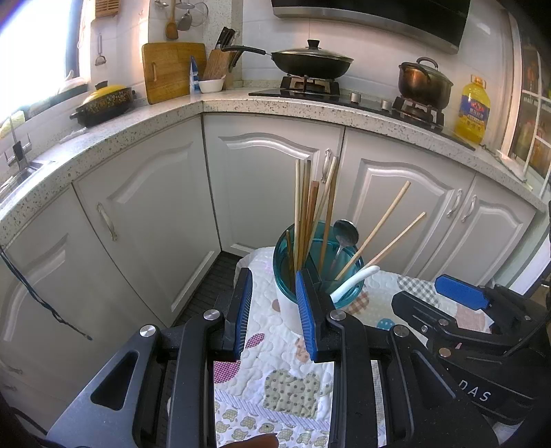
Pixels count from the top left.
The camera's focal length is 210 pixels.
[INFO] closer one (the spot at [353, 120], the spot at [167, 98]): spot at [353, 120]
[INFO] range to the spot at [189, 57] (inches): 27.2
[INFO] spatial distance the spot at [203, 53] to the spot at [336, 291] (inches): 45.0
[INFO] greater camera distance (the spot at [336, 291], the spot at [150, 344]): spot at [336, 291]
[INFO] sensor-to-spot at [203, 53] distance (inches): 29.6
